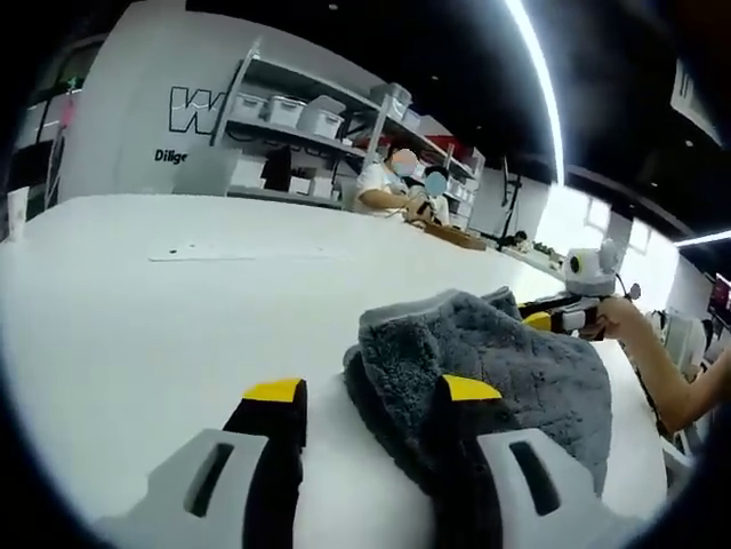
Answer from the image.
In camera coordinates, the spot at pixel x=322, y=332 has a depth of 0.180 m.
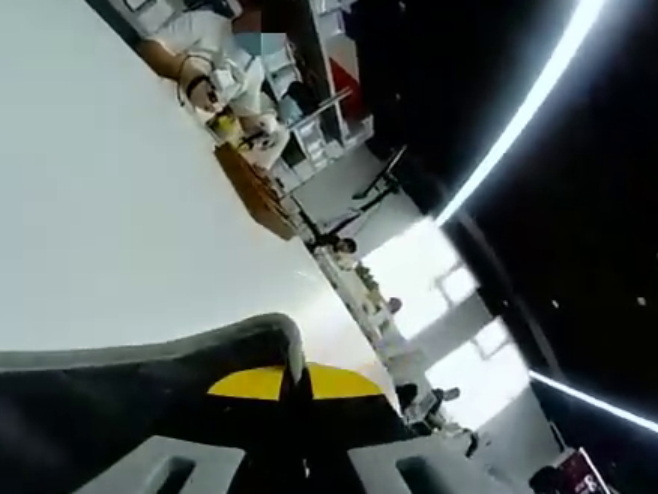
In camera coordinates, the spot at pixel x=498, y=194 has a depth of 3.655 m.
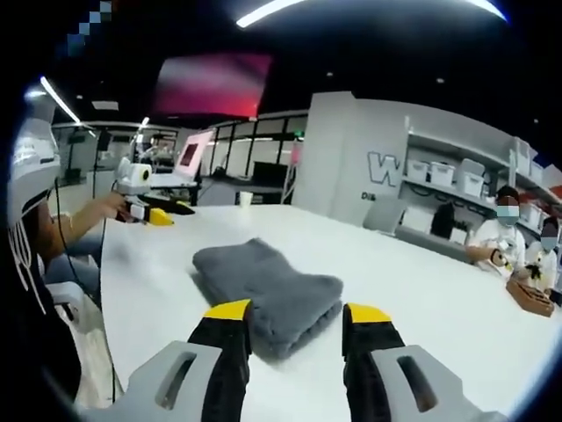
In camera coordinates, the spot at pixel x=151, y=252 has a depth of 0.348 m.
